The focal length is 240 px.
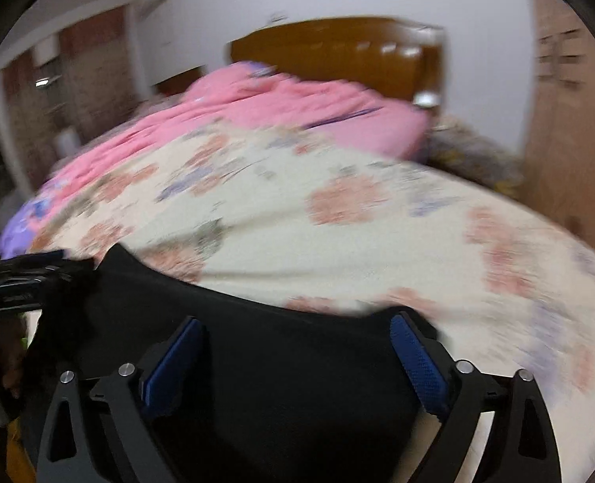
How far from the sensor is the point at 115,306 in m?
0.126

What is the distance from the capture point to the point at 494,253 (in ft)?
0.622

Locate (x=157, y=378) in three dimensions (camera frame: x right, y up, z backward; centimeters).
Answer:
(-4.6, -4.4, -6.1)

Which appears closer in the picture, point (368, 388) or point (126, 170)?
point (368, 388)

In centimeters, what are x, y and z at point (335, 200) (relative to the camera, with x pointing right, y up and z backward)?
(4.3, 4.6, -27.3)

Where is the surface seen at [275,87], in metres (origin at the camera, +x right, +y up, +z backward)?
(-0.122, 0.867, -1.170)

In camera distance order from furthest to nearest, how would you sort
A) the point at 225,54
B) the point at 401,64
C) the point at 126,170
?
1. the point at 225,54
2. the point at 401,64
3. the point at 126,170

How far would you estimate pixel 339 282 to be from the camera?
7.59 inches

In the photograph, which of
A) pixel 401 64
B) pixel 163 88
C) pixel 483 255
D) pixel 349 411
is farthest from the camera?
pixel 163 88

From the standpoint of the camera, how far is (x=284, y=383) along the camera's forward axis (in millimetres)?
90

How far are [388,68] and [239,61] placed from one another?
1210 mm

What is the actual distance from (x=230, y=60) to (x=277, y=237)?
2155 mm

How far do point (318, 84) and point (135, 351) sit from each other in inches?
55.15

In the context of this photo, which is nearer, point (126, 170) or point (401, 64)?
point (126, 170)

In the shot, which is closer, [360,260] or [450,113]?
[360,260]

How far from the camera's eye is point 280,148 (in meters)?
0.402

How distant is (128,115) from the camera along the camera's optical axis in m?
2.749

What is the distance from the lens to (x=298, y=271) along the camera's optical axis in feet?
0.674

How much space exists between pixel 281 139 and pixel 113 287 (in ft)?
1.276

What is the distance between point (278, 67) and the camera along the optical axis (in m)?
1.425

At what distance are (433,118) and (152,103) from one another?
3.212m

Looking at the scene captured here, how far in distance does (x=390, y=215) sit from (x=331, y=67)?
4.830ft

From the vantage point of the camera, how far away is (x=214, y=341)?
0.105 metres
